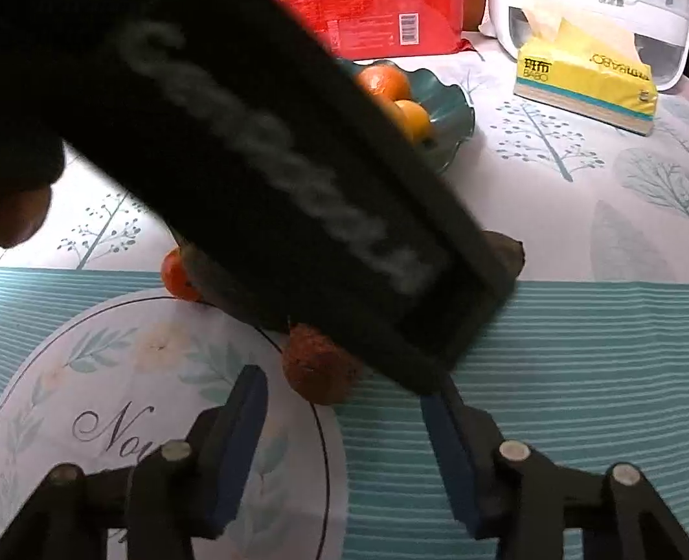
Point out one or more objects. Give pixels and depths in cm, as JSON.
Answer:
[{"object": "lychee", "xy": [318, 366], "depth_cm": 13.2}]

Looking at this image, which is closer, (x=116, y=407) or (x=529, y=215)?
(x=116, y=407)

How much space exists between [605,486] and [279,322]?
12.8cm

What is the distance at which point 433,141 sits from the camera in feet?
0.796

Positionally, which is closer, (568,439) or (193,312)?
(568,439)

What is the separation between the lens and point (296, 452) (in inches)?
5.38

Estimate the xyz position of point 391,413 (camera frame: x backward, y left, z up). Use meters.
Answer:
(-0.143, -0.018, -0.051)

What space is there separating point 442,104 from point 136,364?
26.7 cm

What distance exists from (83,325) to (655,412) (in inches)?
11.30

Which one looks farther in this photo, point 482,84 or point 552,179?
point 482,84

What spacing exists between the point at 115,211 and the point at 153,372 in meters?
0.158

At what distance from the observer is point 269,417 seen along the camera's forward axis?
0.147 meters

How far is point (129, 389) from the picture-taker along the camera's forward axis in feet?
0.525

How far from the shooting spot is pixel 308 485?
128 mm

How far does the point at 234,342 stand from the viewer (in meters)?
0.173

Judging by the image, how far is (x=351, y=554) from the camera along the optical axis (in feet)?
0.358

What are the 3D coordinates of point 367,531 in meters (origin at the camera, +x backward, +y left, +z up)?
(-0.114, -0.008, -0.085)

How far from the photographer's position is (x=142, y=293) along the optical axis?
0.656ft
